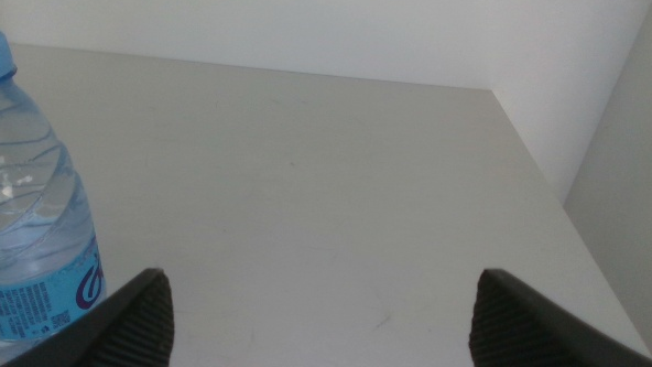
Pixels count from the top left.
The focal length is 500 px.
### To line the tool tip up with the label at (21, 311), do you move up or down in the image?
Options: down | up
down

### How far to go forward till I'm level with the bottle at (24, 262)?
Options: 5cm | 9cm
9cm

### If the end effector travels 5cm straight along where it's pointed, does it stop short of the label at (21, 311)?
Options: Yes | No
Yes

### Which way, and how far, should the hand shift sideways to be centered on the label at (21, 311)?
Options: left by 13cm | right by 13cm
left by 13cm

